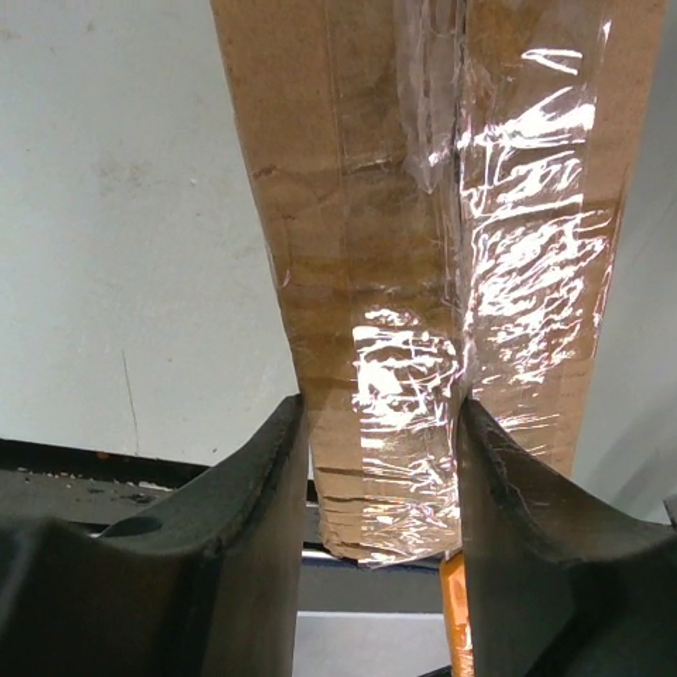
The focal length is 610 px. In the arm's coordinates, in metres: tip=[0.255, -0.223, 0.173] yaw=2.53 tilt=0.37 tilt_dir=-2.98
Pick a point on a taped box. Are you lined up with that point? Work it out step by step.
Taped box: pixel (439, 116)
Spot straight below the gripper: (386, 412)
Offset right in the picture: about 0.010 m
Offset up in the picture: about 0.071 m
Picture right, in the arm's axes = (cos(yaw), sin(yaw)) = (cos(2.53), sin(2.53)) = (-0.819, 0.574)
Picture up, in the arm's axes = (-sin(yaw), cos(yaw)) = (-0.574, -0.819)
Move = offset right * picture right + offset up * picture up = 0.010 * (-0.819, 0.574) + 0.071 * (-0.574, -0.819) = (-0.049, -0.052) m
Target = tip + move = (0.255, -0.223) + (-0.049, -0.052) = (0.206, -0.275) m
Distance to move = sqrt((-0.049)^2 + (-0.052)^2) = 0.071 m
Lined up (within 0.02 m)? 0.071 >= 0.02, so no
